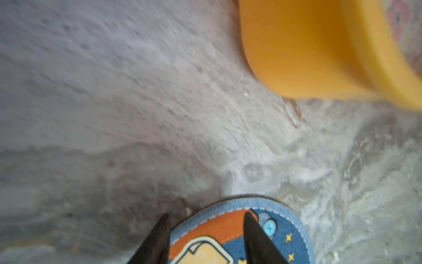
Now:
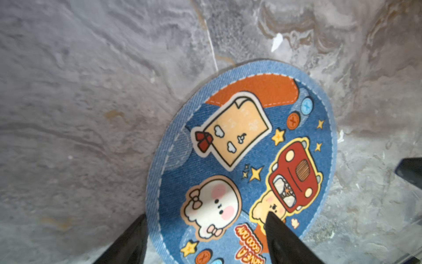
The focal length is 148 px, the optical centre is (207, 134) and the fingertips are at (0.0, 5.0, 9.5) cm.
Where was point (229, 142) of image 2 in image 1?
out of view
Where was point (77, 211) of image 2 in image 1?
out of view
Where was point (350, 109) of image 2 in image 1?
[340, 232]
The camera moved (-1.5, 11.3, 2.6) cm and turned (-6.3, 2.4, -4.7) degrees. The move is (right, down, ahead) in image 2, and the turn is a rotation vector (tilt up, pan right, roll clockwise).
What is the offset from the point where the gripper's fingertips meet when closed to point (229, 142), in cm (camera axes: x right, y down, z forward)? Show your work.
In image 1: out of view, so can't triangulate
Depth by eye ≈ 10.3 cm
Right of the camera = (x - centre x) * depth / focal length = (229 - 207) * 10.3 / 148 = 1.5 cm
Down from the camera = (y - centre y) * depth / focal length = (142 - 134) * 10.3 / 148 = 0.6 cm
From the fingertips = (right, down, depth) - fingertips = (1.5, 0.6, 10.3) - (0.0, 5.0, 9.5) = (1.5, -4.4, 0.8) cm
Between the fingers? no
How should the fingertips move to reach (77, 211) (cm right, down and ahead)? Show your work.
In image 1: out of view, so can't triangulate
Depth by eye ≈ 8.1 cm
Right of the camera ≈ -7.1 cm
Down from the camera ≈ 3.9 cm
From the fingertips = (right, down, depth) - fingertips = (-7.1, 3.9, 8.1) - (0.0, 5.0, 9.5) = (-7.1, -1.1, -1.4) cm
Between the fingers? no
